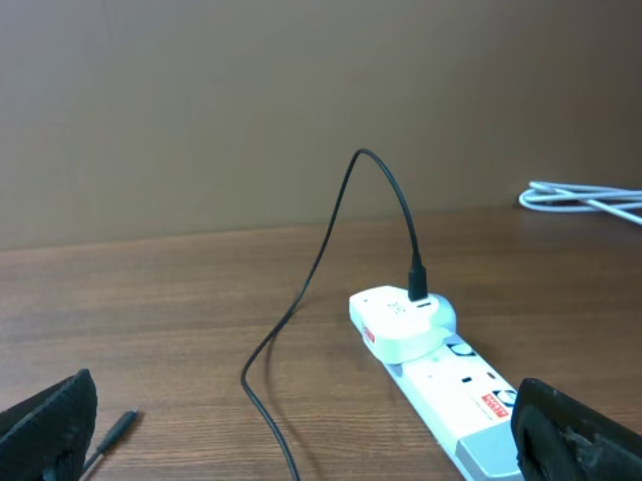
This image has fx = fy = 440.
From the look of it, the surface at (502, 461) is twenty-five centimetres from the camera.
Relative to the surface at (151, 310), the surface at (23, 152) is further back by eleven centimetres.
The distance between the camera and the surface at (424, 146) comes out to sixty centimetres.
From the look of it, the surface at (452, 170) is sixty-one centimetres from the camera.
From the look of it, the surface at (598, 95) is fifty-eight centimetres from the camera.
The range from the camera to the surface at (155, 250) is fifty-nine centimetres.
